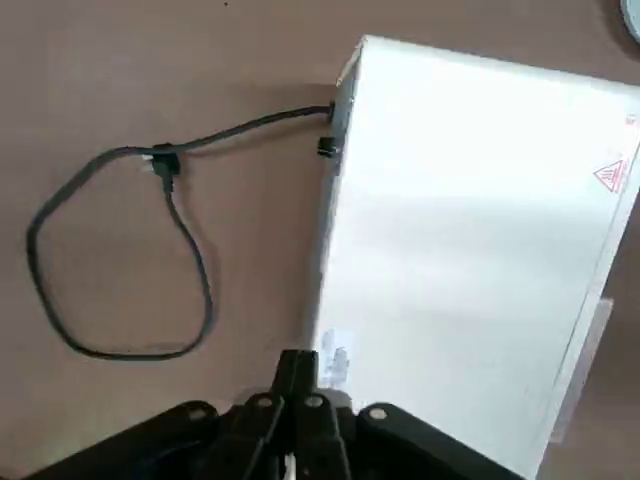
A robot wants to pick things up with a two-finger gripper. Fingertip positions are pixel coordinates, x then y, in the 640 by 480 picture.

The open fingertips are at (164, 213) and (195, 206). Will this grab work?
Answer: No

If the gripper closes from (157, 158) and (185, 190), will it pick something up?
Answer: No

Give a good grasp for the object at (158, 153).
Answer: [[143, 171], [194, 169]]

